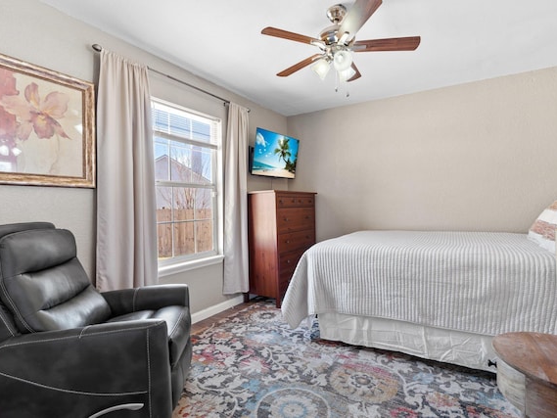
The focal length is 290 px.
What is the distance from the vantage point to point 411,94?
12.0ft

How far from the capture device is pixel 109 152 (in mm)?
2252

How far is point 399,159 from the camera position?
12.3 feet

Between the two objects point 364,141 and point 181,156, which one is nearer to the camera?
point 181,156

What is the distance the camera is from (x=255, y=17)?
2.17 metres

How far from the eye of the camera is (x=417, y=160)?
3.64 metres

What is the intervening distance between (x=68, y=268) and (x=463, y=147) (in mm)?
3931

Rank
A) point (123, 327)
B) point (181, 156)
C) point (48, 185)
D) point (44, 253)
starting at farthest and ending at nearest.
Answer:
point (181, 156), point (48, 185), point (44, 253), point (123, 327)

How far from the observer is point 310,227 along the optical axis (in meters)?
4.19

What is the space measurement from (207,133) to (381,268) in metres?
2.33

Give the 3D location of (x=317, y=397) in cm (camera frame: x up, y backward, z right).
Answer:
(-113, -174, 24)

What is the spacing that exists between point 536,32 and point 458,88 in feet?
3.40

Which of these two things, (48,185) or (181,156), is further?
(181,156)

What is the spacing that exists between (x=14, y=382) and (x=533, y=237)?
351 centimetres

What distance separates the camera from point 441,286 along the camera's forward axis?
78.5 inches

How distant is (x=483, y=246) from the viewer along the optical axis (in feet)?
7.10

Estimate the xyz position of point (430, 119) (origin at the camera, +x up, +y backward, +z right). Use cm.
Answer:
(110, -356, 188)

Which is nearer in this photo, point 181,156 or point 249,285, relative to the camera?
point 181,156

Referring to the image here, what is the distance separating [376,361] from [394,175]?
2.43 meters

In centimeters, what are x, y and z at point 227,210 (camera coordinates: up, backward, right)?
(-2, -338, -58)

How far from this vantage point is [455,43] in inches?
99.1

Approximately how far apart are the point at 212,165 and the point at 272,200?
0.79m

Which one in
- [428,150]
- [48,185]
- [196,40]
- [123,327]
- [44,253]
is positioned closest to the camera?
[123,327]
